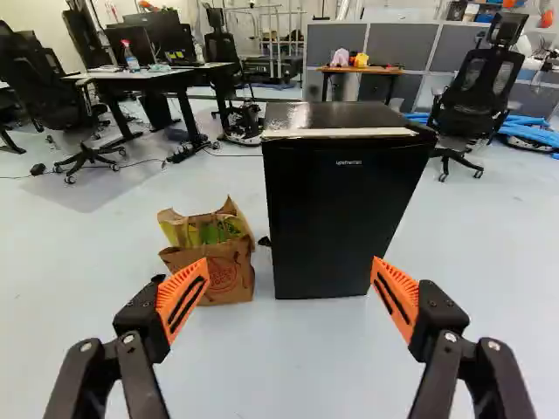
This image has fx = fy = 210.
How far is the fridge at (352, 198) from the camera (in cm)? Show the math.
Real span ~ 45.4 cm
Opposite edges: (266, 198), (410, 198)
Span in pixels = 410 - 266 = 144 px
Distance = focal length * real span / span in pixels = 210 * 45.4 / 144 = 66.2 cm
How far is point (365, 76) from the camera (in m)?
2.94
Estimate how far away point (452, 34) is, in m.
2.41
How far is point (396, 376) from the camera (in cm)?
79.7
